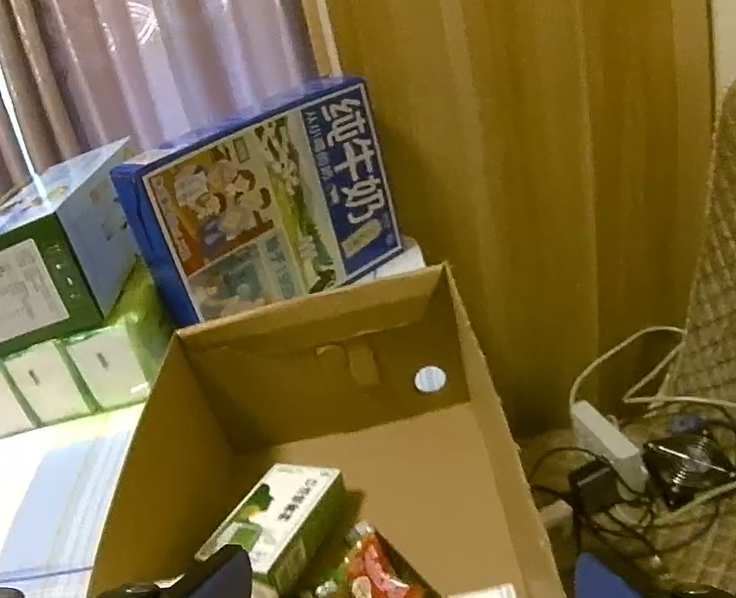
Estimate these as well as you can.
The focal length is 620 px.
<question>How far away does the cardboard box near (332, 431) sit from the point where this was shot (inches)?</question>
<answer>approximately 19.9 inches</answer>
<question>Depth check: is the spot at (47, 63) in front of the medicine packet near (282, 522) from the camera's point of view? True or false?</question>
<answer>false</answer>
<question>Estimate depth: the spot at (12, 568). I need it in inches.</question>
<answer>approximately 17.9 inches</answer>
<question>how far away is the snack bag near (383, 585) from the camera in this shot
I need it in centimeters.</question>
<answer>approximately 34.3 centimeters</answer>
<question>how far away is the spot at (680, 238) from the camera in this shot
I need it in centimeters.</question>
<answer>approximately 86.4 centimeters</answer>
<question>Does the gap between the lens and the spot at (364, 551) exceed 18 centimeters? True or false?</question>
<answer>true</answer>
